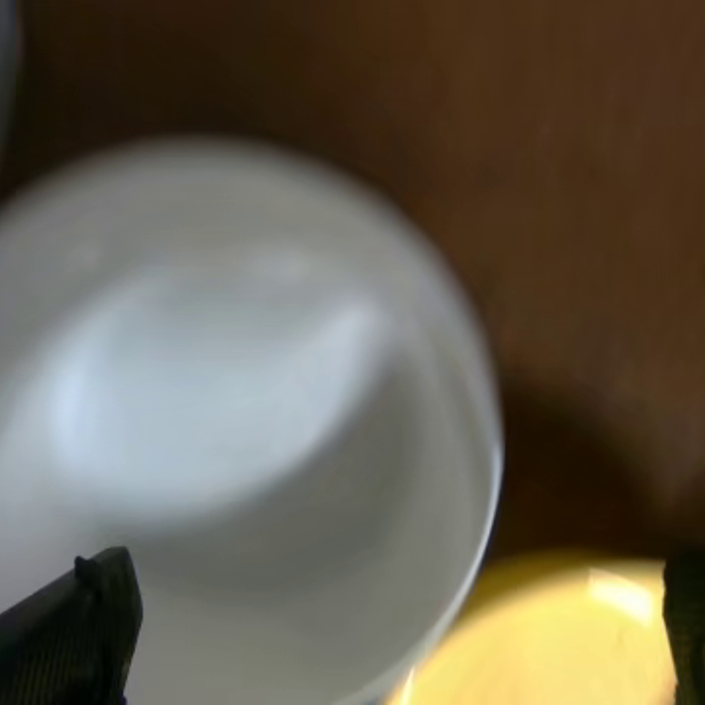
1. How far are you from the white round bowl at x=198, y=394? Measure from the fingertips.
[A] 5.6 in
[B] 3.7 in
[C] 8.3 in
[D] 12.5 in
B
